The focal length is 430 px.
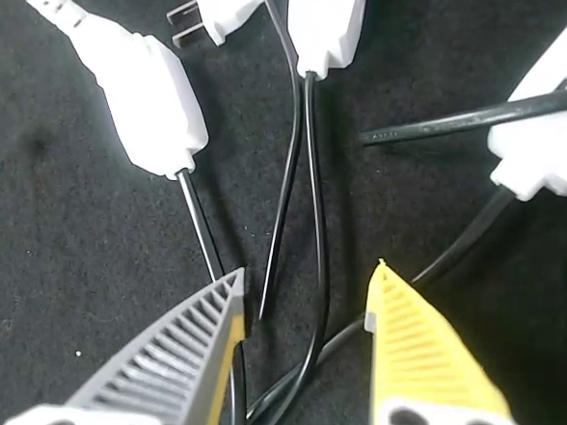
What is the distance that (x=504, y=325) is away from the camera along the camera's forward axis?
125 mm

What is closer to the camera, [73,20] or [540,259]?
[540,259]

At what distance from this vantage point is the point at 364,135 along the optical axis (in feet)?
0.491

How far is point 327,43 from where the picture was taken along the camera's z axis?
5.56 inches

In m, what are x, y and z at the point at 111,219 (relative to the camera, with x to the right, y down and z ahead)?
(-0.076, 0.003, 0.193)

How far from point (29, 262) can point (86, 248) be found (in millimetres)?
38

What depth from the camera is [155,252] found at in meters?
0.180

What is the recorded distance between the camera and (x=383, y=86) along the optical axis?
151mm

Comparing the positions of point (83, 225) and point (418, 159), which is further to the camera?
point (83, 225)

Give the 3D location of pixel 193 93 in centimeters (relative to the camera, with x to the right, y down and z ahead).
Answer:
(-3.6, -4.8, 17.6)

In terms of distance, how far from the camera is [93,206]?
0.652 ft

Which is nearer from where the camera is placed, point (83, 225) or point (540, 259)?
point (540, 259)

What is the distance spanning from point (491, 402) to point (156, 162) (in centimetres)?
13.7

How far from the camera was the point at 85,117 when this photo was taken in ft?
0.688

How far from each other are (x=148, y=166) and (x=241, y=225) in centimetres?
4.4

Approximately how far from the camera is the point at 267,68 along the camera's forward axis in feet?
0.562

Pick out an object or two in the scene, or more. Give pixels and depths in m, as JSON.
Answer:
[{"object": "long white connector", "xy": [148, 84], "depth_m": 0.165}]

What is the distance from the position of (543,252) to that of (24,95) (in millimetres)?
247
